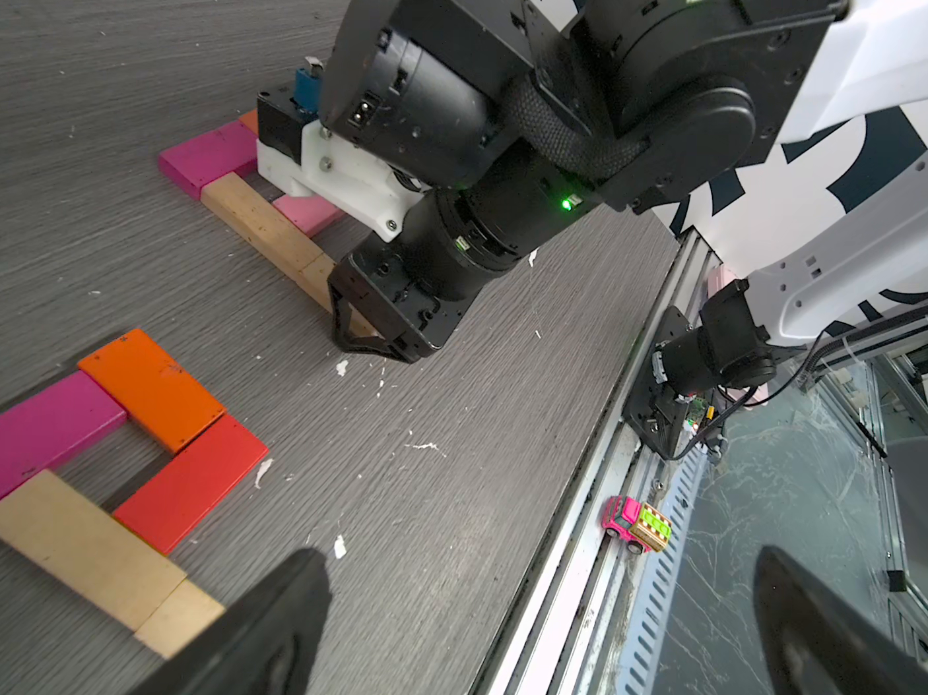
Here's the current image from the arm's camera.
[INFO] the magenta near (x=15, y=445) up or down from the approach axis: down
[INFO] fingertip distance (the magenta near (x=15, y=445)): 0.243m
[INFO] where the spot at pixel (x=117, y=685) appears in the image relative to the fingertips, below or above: below
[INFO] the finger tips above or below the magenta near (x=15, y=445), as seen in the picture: below
